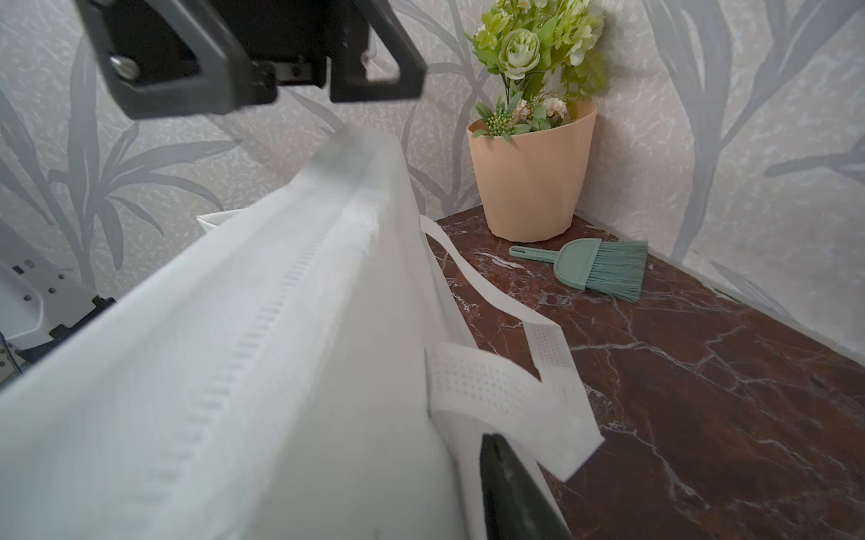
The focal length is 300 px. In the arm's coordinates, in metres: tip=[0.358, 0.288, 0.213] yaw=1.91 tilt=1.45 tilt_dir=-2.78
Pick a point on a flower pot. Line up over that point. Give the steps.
Flower pot: pixel (530, 178)
Going straight down, the gripper lands: below the image
Gap right in the image ≈ 0.148 m
Gap up in the image ≈ 0.407 m
Image right, in the arm's axes = (cos(yaw), sin(yaw)) = (cos(1.91), sin(1.91)) = (-0.333, 0.943)
Image up, in the arm's axes = (-sin(yaw), cos(yaw)) = (-0.943, -0.333)
Move = gap right × image right + gap up × image up = 0.148 × (-0.333, 0.943) + 0.407 × (-0.943, -0.333) = (-0.433, 0.004) m
Target = tip + move = (0.358, 0.288) + (-0.433, 0.004) = (-0.075, 0.292) m
Length of the move = √((-0.433)² + 0.004²) = 0.433 m
Already lined up (within 0.02 m)? 0.433 ≥ 0.02, so no
